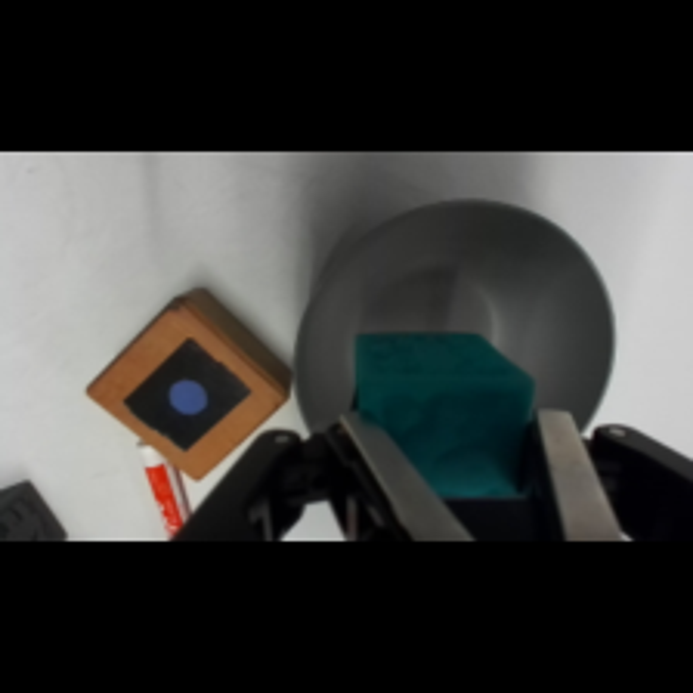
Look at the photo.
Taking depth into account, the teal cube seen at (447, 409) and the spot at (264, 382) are 136 millimeters apart.
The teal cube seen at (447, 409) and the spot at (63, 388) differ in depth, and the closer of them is the teal cube seen at (447, 409).
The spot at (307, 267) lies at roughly 243 millimeters from the camera.
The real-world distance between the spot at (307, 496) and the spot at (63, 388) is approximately 236 millimeters.
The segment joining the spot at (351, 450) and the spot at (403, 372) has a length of 29 millimeters.
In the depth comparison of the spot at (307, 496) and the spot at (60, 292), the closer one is the spot at (307, 496).
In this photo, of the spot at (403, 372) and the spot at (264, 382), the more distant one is the spot at (264, 382).
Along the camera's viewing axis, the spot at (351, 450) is 104 millimeters out.
